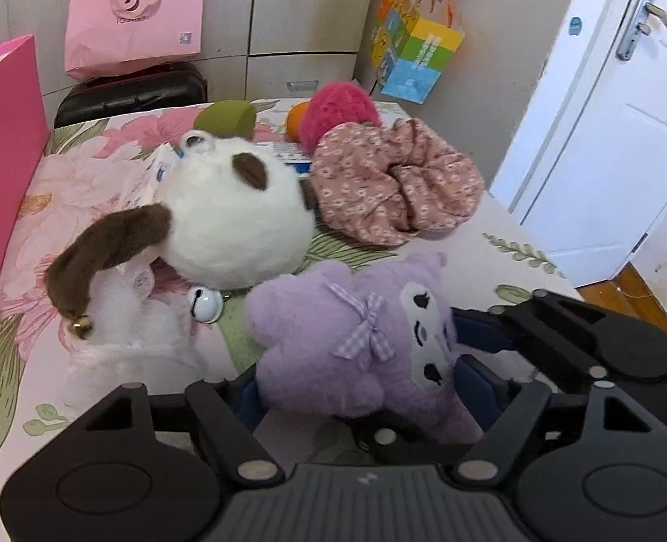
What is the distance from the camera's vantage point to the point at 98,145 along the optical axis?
0.887 ft

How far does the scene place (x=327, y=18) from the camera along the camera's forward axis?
0.880 meters

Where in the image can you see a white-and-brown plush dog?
(240, 215)

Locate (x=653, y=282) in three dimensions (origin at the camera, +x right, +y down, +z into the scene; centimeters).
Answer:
(124.3, 4.1, 107.1)

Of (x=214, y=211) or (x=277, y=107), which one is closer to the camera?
(x=214, y=211)

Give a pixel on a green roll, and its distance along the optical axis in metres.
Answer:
(225, 117), 0.264 metres

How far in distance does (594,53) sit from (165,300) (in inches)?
28.57

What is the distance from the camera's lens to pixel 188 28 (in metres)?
0.629

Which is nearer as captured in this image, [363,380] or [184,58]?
[363,380]

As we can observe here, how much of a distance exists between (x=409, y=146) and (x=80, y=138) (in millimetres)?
293

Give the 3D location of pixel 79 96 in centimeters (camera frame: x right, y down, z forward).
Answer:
(-55.9, -37.4, 60.8)

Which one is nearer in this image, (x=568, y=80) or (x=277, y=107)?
(x=277, y=107)

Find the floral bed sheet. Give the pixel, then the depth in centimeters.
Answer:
(492, 266), 23.8 centimeters

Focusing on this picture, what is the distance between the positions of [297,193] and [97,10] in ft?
2.612

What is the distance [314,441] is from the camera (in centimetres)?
14.6

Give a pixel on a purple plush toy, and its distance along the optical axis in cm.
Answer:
(356, 346), 12.4 cm

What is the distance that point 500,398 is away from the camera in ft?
0.334

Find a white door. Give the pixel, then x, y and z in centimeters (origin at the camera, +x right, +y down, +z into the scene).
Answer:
(628, 130), at (66.0, -32.7, 61.2)

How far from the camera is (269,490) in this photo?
54mm

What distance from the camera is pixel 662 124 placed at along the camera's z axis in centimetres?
61.5

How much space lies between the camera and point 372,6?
2.899 ft

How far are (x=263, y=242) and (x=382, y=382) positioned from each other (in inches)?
3.03
